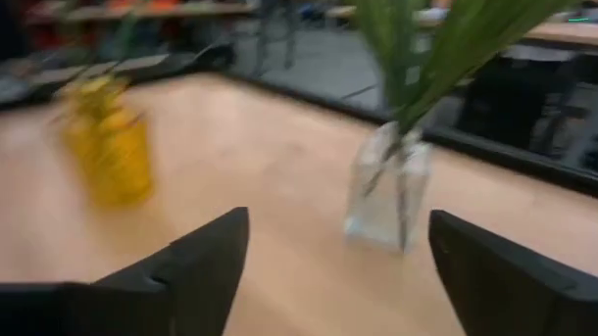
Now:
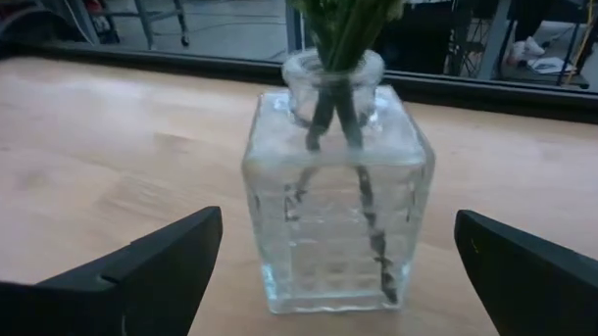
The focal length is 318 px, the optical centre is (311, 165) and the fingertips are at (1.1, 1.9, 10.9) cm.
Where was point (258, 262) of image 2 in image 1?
[346, 215]
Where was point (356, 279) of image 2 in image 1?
[387, 233]
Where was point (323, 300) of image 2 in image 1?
[370, 239]
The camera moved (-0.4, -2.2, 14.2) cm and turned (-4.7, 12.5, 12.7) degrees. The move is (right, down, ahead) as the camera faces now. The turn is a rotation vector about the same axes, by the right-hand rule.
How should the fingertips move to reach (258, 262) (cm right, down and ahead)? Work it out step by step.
Same point in image 1: (346, 215)
Lens distortion: small
Without the rotation = (346, 215) rotated by (4.7, -12.5, -12.7) degrees = (284, 187)
Shift in y = 187 - 262 = -75 px
Pixels from centre = 187 - 165 = 22 px
Depth = (focal length * move down - pixels from centre * move ahead) / shift = (318 * (-2.2) - 22 * 14.2) / (-75) = (-699.6 - 312.4) / (-75) = -1012 / (-75) = 13.5 cm
Right of the camera = (x - centre x) * depth / focal length = (258 - 311) * 13.5 / 318 = -2.2 cm
Down from the camera = (y - centre y) * depth / focal length = (262 - 165) * 13.5 / 318 = 4.1 cm
Offset = (right, down, depth) - fingertips = (-2.2, 4.1, 13.5) - (1.1, 1.9, 10.9) = (-3.3, 2.2, 2.6) cm
Between the fingers? no
